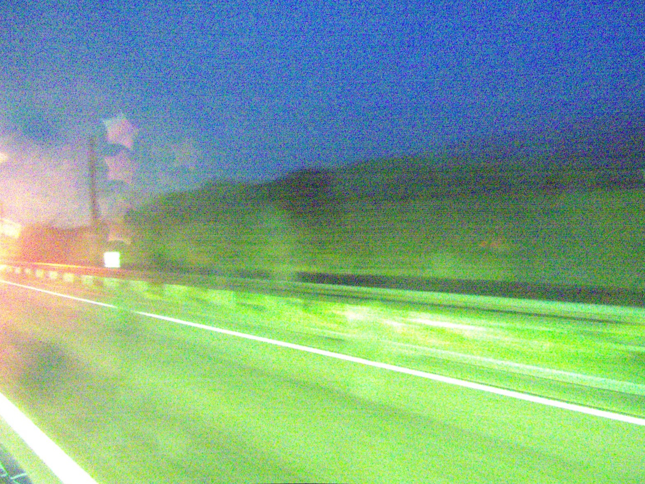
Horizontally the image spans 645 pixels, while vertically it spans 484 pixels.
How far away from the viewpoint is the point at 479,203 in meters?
6.37

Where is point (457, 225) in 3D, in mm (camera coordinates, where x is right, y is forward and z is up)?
(2191, 6665, 268)

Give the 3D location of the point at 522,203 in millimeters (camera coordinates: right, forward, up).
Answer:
(2936, 6065, 560)

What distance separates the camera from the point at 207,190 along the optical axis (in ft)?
34.9

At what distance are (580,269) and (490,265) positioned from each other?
116 cm

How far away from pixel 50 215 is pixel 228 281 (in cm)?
1971

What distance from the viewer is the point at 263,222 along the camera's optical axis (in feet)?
30.3

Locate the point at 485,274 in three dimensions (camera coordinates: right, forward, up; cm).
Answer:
(253, 640, -49)

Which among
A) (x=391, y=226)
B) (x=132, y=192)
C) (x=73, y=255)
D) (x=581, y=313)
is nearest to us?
(x=581, y=313)

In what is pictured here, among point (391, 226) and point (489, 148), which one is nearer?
point (489, 148)

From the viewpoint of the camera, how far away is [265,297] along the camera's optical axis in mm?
9402

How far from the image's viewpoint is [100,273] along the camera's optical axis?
12966mm

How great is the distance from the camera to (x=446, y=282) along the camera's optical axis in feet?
22.3

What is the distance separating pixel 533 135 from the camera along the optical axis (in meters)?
5.93

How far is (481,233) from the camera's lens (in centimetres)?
642

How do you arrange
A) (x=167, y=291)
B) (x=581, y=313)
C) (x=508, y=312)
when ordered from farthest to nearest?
(x=167, y=291) → (x=508, y=312) → (x=581, y=313)

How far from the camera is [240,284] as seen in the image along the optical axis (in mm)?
8631

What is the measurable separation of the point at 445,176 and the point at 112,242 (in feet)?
42.3

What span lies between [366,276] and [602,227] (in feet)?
12.3

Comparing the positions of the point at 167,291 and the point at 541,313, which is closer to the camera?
the point at 541,313

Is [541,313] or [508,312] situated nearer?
[541,313]

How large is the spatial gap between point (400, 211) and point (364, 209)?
27.9 inches

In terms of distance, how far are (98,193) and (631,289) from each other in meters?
29.7
